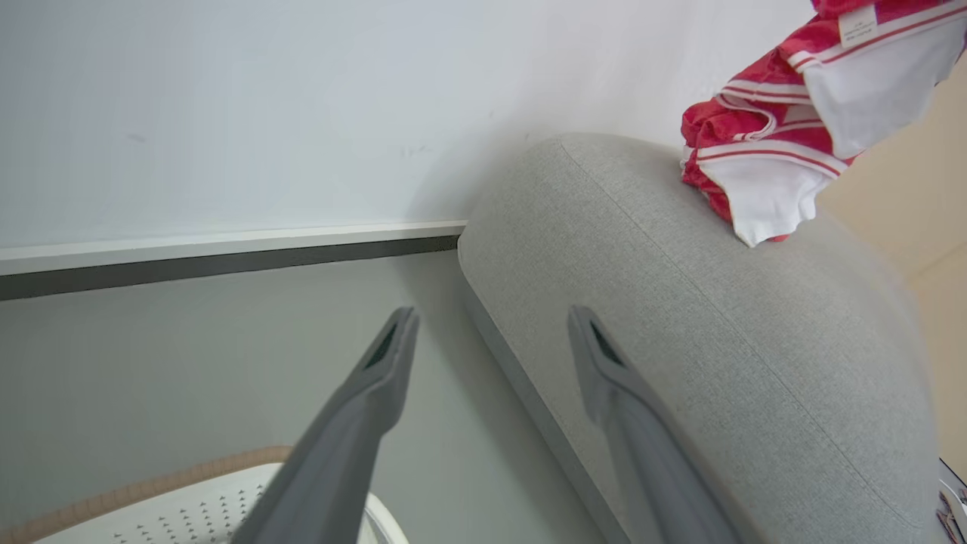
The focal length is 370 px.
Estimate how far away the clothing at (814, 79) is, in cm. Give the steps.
Real size ≈ 12.3 cm
Edge pixels: (780, 43), (874, 143)
Size in the image = sqrt((874 - 780)^2 + (143 - 43)^2) = 137 px
Depth = focal length * real size / size in the image = 370 * 12.3 / 137 = 33.2 cm
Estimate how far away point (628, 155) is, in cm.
44.2
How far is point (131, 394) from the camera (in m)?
0.365
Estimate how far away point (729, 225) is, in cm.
40.1
